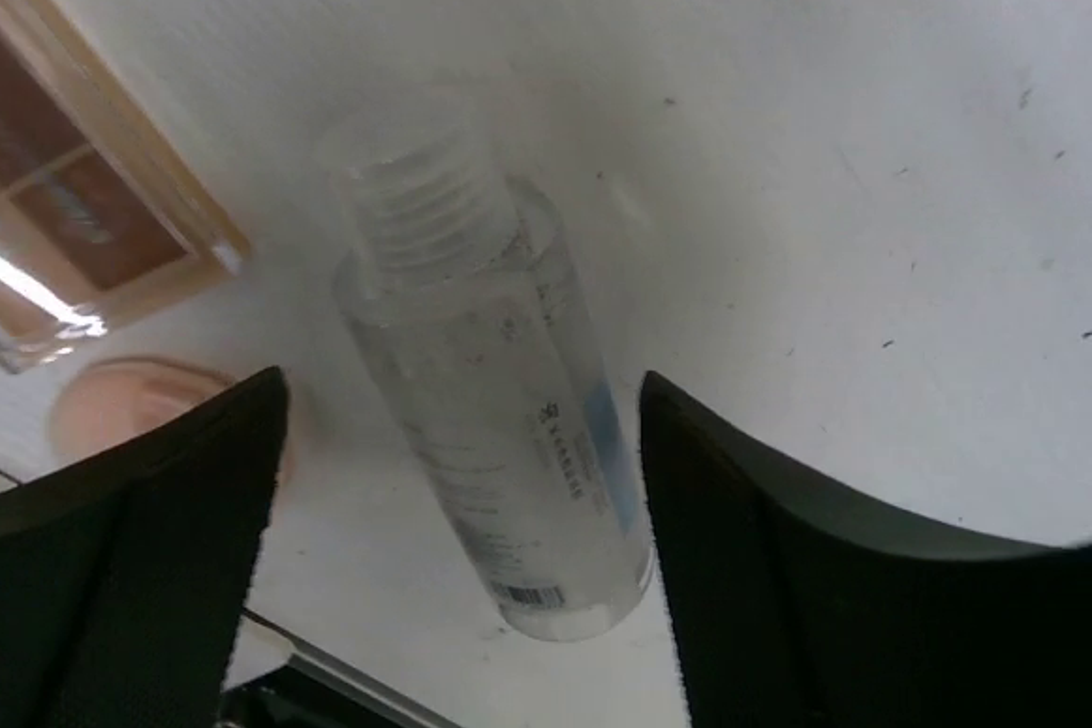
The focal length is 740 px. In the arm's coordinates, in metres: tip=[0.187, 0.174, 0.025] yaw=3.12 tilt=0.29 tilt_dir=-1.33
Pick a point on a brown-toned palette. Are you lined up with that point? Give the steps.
Brown-toned palette: pixel (40, 160)
Where the gripper would land: (459, 384)
Offset right in the image ≈ -0.080 m
Offset up in the image ≈ 0.042 m
Image right, in the arm's axes = (cos(yaw), sin(yaw)) = (cos(3.12), sin(3.12)) = (-1.000, 0.022)
Image up, in the arm's axes = (-sin(yaw), cos(yaw)) = (-0.022, -1.000)
Move = offset right × image right + offset up × image up = -0.080 × (-1.000, 0.022) + 0.042 × (-0.022, -1.000) = (0.079, -0.044) m
Target = tip + move = (0.187, 0.174) + (0.079, -0.044) = (0.266, 0.130) m
Length of the move = √(0.079² + (-0.044)²) = 0.090 m
Lined up (within 0.02 m)? 0.090 ≥ 0.02, so no
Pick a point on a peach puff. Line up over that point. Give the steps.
Peach puff: pixel (134, 405)
Where the gripper would land: (459, 384)
Offset right in the image ≈ -0.080 m
Offset up in the image ≈ -0.020 m
Image right, in the arm's axes = (cos(yaw), sin(yaw)) = (cos(3.12), sin(3.12)) = (-1.000, 0.022)
Image up, in the arm's axes = (-sin(yaw), cos(yaw)) = (-0.022, -1.000)
Move = offset right × image right + offset up × image up = -0.080 × (-1.000, 0.022) + (-0.020) × (-0.022, -1.000) = (0.080, 0.018) m
Target = tip + move = (0.187, 0.174) + (0.080, 0.018) = (0.267, 0.192) m
Length of the move = √(0.080² + 0.018²) = 0.082 m
Lined up to begin with (within 0.02 m)? 0.082 ≥ 0.02, so no
